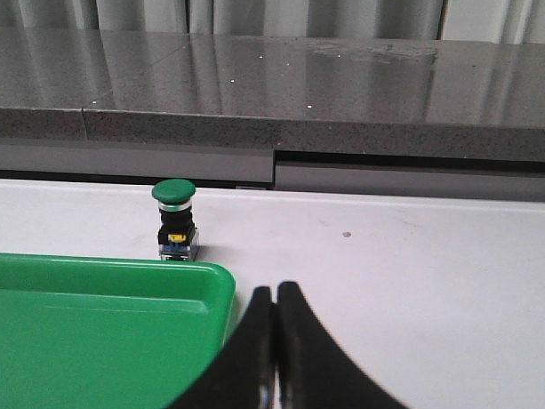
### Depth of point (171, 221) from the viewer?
Its depth is about 39.0 cm.

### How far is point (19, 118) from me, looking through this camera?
Around 51.9 cm.

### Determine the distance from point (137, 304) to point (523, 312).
Looks like 32.4 cm.

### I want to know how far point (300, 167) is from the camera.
Estimated at 54.6 cm.

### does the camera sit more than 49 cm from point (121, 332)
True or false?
false

